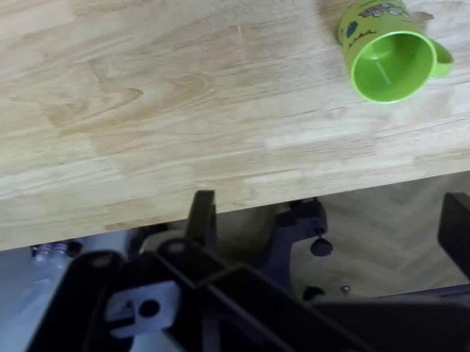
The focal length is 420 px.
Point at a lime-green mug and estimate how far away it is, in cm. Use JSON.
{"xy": [394, 58], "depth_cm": 50.3}
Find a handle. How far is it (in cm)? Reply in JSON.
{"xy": [445, 59], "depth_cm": 46.4}
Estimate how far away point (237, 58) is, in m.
0.529
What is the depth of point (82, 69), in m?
0.537
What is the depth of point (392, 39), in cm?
50.4
